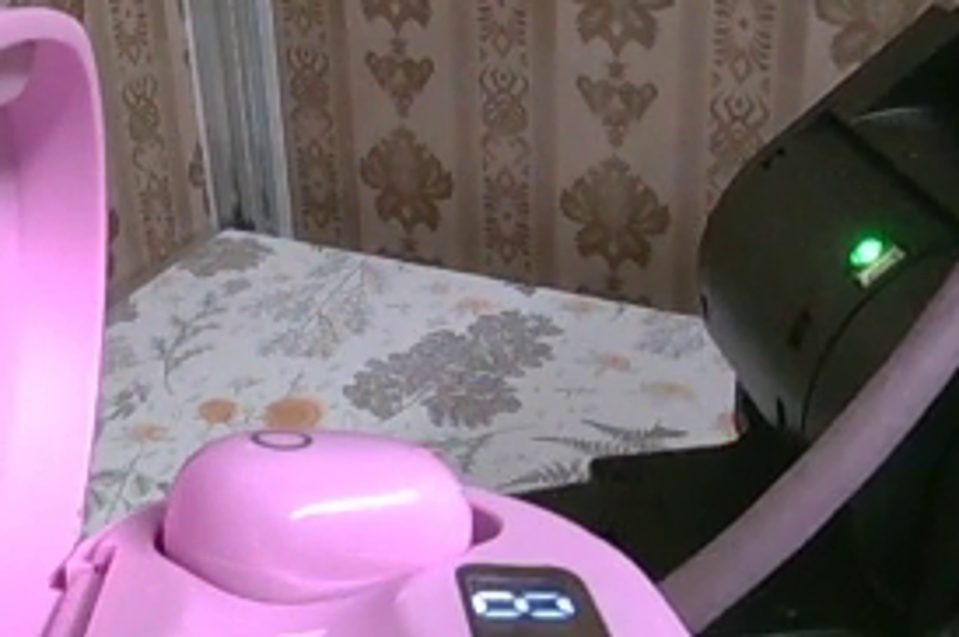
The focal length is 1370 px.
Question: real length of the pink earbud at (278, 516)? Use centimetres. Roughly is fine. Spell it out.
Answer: Two centimetres.

